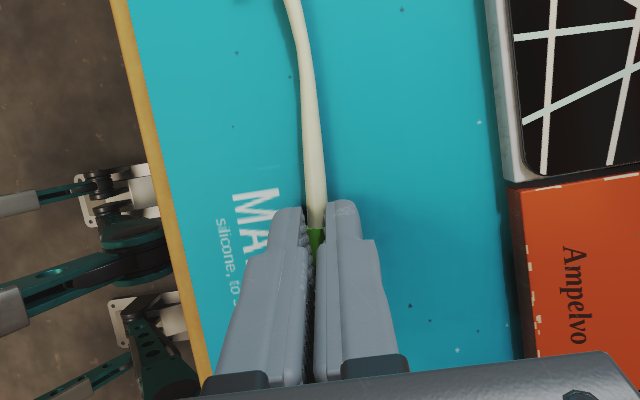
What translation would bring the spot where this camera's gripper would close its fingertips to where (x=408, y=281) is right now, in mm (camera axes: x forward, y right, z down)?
(8, 34, 17)

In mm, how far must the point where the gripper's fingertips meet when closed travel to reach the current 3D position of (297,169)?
26

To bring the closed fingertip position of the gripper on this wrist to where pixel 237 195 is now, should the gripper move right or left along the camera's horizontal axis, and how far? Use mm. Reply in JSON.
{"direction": "left", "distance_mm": 31}

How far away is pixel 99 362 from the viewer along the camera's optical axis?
0.966m

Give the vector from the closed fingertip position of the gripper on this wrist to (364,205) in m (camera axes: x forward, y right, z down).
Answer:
(0.003, 0.016, -0.012)

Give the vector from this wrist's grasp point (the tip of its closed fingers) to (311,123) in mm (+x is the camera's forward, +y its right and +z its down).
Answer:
(-10, -3, -40)

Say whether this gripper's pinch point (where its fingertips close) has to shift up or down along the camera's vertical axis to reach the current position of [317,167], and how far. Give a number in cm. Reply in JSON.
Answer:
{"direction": "up", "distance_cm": 2.5}

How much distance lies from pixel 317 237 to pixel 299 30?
0.229 feet

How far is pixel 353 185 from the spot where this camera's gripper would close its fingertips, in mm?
23

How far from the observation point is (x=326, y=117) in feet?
0.495

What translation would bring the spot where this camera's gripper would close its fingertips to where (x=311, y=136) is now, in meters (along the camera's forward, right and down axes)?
(-0.009, -0.003, -0.035)

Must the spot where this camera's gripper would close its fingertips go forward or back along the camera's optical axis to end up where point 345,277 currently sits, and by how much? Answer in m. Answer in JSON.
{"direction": "back", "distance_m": 0.049}

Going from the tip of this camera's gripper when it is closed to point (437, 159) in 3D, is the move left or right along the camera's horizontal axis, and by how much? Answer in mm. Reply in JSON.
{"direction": "right", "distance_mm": 42}

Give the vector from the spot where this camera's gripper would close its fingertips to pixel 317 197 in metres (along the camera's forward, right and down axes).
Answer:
(-0.006, -0.001, -0.015)

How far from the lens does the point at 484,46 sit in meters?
0.144

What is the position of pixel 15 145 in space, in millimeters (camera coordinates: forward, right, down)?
(883, -638, -114)

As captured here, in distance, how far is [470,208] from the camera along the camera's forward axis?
0.506 feet

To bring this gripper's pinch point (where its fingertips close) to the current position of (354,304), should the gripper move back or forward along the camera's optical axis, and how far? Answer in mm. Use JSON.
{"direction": "back", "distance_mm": 59}
